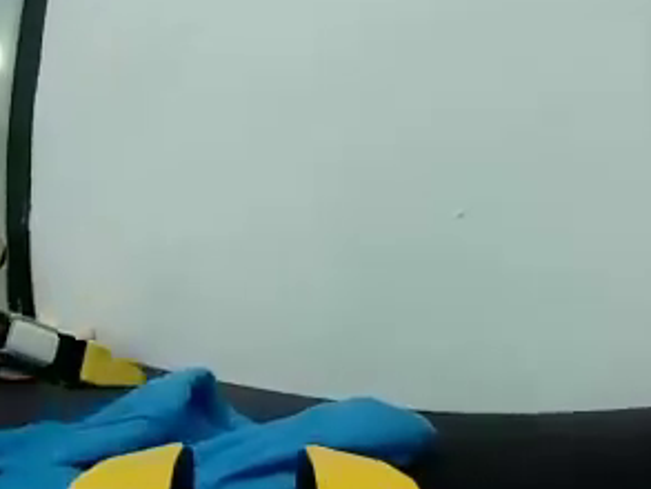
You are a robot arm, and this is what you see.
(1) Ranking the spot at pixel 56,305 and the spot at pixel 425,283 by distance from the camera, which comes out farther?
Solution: It would be the spot at pixel 56,305.
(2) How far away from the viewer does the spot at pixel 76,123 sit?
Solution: Roughly 27.6 in.
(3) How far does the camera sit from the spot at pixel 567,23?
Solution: 12.0 in.
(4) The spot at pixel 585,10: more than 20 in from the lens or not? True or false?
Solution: False.
